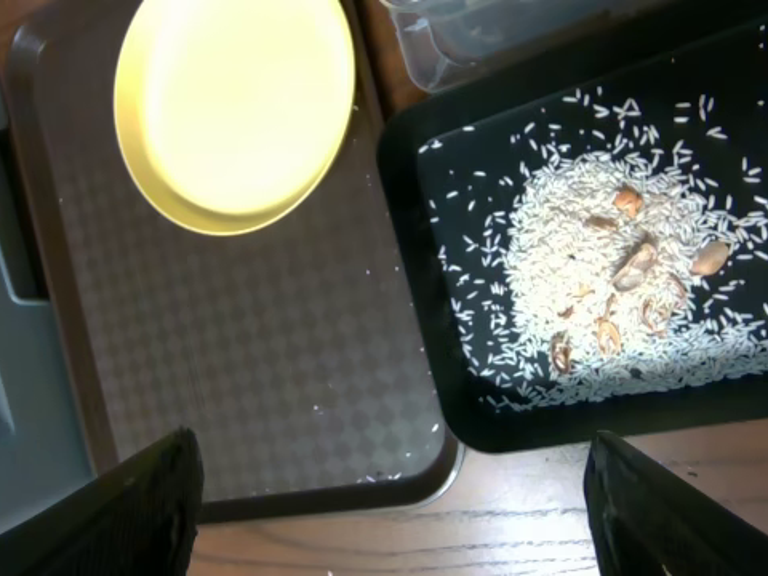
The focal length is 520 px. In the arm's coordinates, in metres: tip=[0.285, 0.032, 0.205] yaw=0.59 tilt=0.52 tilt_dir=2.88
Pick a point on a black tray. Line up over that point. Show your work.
Black tray: pixel (709, 31)
Going straight down, the gripper lands at: (521, 333)
Offset right in the picture ≈ 0.088 m
Offset up in the picture ≈ 0.153 m
Picture right, in the arm's axes = (cos(yaw), sin(yaw)) = (cos(0.59), sin(0.59)) = (0.831, 0.556)
Picture up, in the arm's axes = (-sin(yaw), cos(yaw)) = (-0.556, 0.831)
Move = offset right × picture right + offset up × picture up = 0.088 × (0.831, 0.556) + 0.153 × (-0.556, 0.831) = (-0.012, 0.176) m
New position = tip + move = (0.285, 0.032) + (-0.012, 0.176) = (0.273, 0.208) m
Length of the move = √((-0.012)² + 0.176²) = 0.176 m
Lined up to begin with (within 0.02 m)? 0.176 ≥ 0.02, so no
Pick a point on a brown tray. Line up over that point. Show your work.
Brown tray: pixel (240, 338)
Going straight down, the gripper lands at: (521, 333)
Offset right in the picture ≈ -0.189 m
Offset up in the picture ≈ -0.015 m
Picture right, in the arm's axes = (cos(yaw), sin(yaw)) = (cos(0.59), sin(0.59)) = (0.831, 0.556)
Picture up, in the arm's axes = (-sin(yaw), cos(yaw)) = (-0.556, 0.831)
Move = offset right × picture right + offset up × picture up = -0.189 × (0.831, 0.556) + (-0.015) × (-0.556, 0.831) = (-0.149, -0.118) m
New position = tip + move = (0.285, 0.032) + (-0.149, -0.118) = (0.136, -0.086) m
Length of the move = √((-0.149)² + (-0.118)²) = 0.190 m
Lined up to begin with (within 0.02 m)? 0.190 ≥ 0.02, so no
